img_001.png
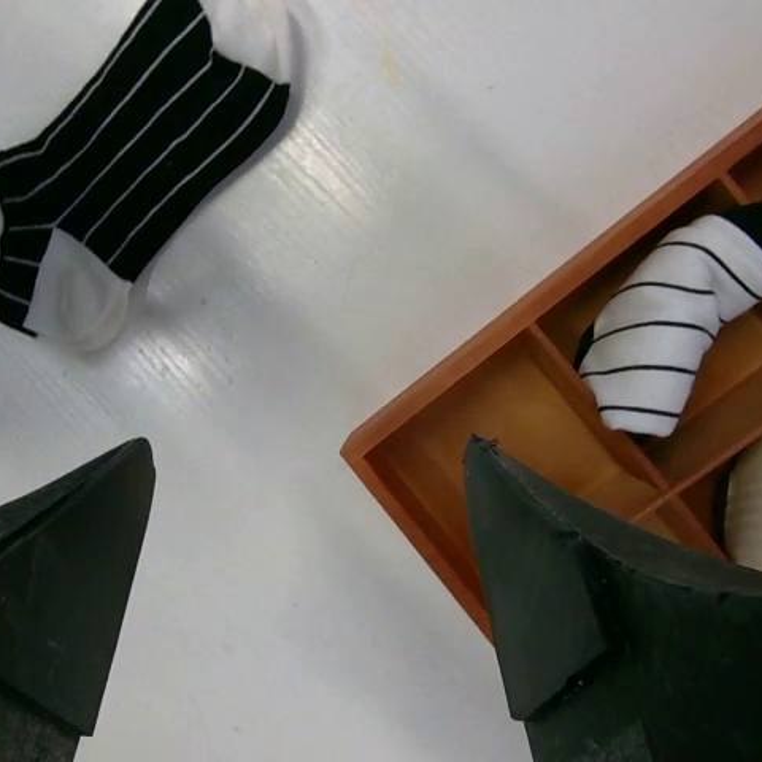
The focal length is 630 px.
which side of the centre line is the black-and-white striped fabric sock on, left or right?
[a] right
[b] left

[a] right

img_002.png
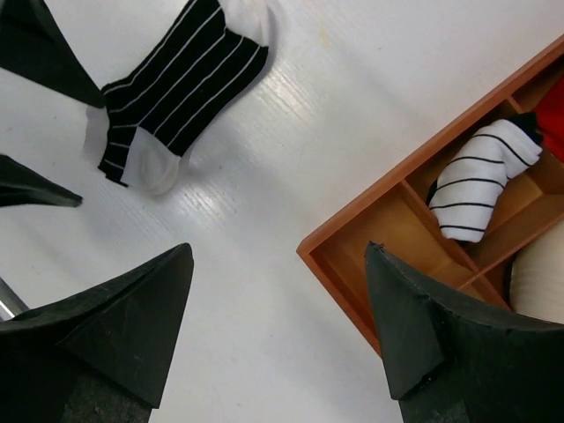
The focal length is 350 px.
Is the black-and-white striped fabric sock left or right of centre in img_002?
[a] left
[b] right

[b] right

